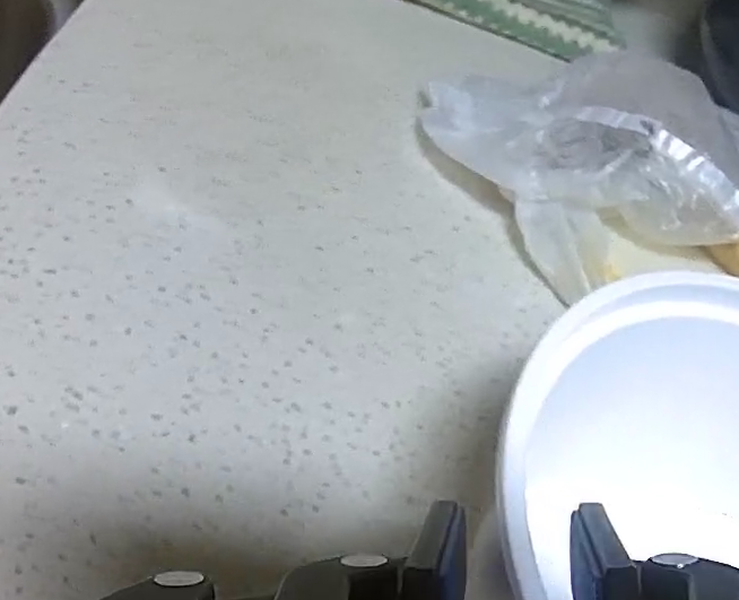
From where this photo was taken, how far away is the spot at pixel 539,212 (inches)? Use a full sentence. The distance from the camera to the spot at pixel 539,212 is 11.9 in.
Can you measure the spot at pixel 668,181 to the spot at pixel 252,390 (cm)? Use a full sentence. The distance of the spot at pixel 668,181 from the spot at pixel 252,390 is about 16.7 cm.
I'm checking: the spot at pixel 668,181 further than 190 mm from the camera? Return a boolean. true
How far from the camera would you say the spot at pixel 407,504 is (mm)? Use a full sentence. In this image, the depth of the spot at pixel 407,504 is roughly 226 mm.
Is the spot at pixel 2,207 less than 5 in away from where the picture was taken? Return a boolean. false
